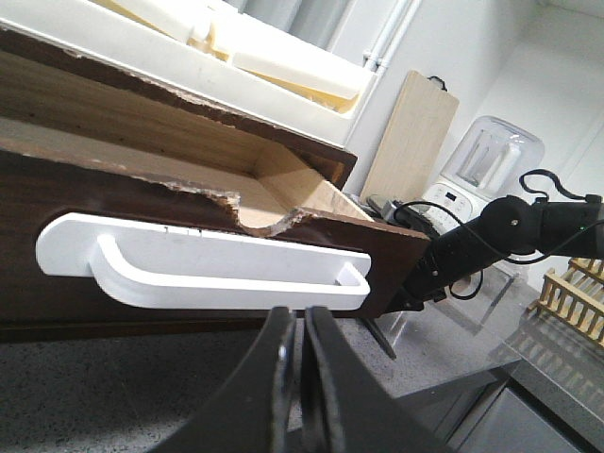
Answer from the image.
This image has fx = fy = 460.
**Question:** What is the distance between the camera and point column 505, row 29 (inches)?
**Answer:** 58.6 inches

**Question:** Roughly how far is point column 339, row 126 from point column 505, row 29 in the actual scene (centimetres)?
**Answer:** 131.9 centimetres

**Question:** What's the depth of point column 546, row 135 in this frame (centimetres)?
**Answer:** 146.9 centimetres

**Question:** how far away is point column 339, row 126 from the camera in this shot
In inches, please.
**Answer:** 16.8 inches

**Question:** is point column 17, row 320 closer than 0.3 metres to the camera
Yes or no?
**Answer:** yes

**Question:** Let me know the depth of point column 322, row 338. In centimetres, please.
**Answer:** 9.3 centimetres

